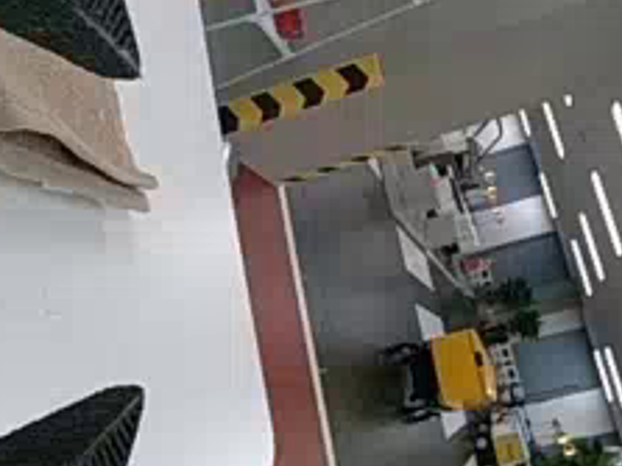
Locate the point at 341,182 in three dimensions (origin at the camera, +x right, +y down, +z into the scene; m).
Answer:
(0.265, -0.413, 4.986)

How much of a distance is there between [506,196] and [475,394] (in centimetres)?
930.7

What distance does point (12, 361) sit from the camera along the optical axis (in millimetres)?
330

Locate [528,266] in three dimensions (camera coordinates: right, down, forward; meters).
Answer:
(5.033, 0.775, 13.513)

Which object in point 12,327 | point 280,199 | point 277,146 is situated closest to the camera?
point 12,327

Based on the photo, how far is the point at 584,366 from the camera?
522.14 inches

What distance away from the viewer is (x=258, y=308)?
2.79m

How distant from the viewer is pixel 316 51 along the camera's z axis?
2478 mm

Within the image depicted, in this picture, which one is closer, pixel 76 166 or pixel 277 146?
pixel 76 166

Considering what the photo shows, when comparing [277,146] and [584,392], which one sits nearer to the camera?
[277,146]

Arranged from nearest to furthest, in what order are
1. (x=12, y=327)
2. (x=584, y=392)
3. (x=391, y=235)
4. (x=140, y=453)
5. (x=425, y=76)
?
(x=12, y=327), (x=140, y=453), (x=425, y=76), (x=391, y=235), (x=584, y=392)

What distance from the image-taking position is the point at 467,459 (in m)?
7.16

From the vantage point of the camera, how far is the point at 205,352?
51.1 cm

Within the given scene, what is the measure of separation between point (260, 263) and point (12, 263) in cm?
259.4

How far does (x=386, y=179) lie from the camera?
7.05m

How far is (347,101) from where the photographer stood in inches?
100.54

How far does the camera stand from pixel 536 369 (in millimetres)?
13648

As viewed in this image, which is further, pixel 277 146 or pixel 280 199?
pixel 280 199

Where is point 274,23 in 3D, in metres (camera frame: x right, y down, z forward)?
(-0.129, -0.783, 2.286)

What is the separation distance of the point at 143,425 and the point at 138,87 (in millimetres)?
278

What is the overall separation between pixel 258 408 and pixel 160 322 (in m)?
0.15

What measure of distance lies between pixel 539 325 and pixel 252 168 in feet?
40.35

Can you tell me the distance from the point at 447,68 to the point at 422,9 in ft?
0.82
